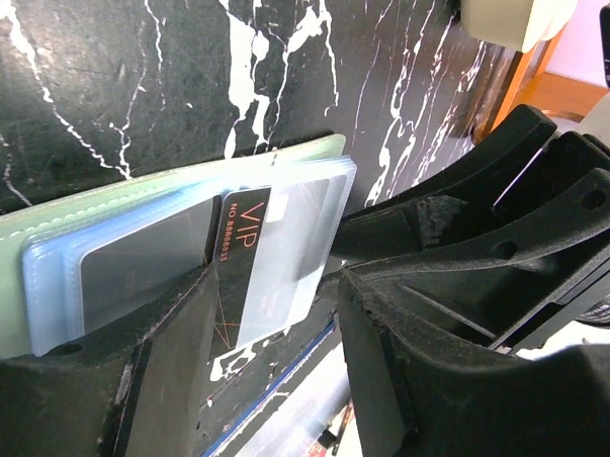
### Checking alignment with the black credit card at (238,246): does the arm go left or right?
left

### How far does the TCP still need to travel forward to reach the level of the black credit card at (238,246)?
0.010 meters

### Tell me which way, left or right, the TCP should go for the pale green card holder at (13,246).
left

